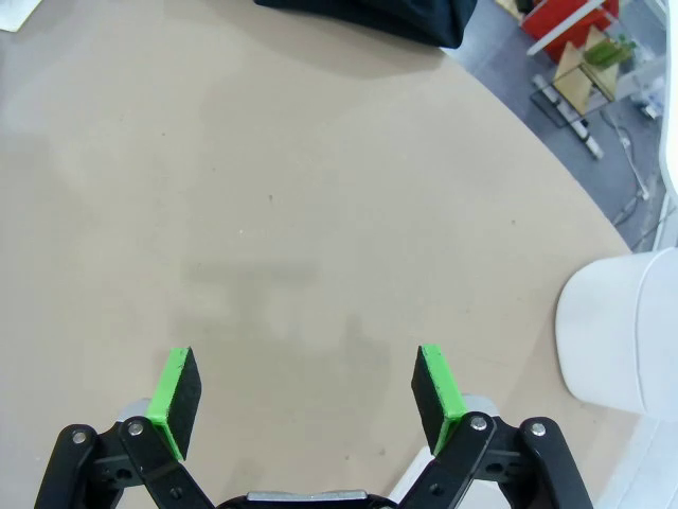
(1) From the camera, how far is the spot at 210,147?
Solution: 0.243 m
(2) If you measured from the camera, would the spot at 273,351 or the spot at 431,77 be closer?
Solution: the spot at 273,351
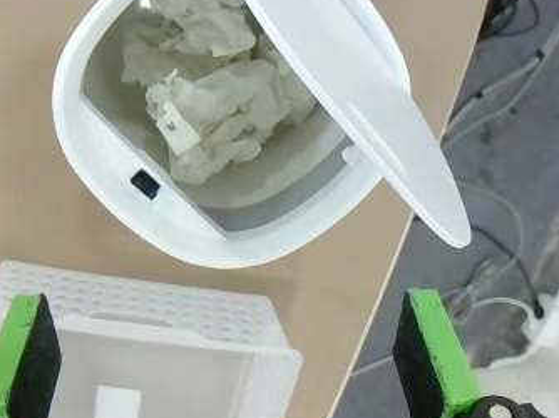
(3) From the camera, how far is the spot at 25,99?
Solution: 0.349 m
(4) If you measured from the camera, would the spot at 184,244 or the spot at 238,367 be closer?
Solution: the spot at 184,244
